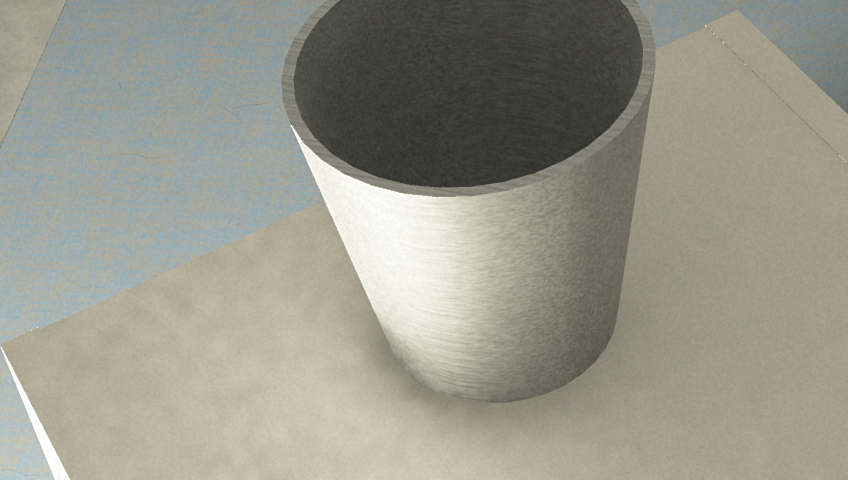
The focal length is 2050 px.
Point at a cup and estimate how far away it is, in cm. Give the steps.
Position in the image: (472, 119)
Endpoints: (325, 201), (634, 201)
Apparent span = 634 − 325 = 309 px
Real span ≈ 7.6 cm
Distance = focal length × real span / apparent span = 2050 × 7.6 / 309 = 50.4 cm
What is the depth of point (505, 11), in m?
0.53
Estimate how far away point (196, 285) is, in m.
0.58
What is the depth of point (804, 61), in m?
1.24
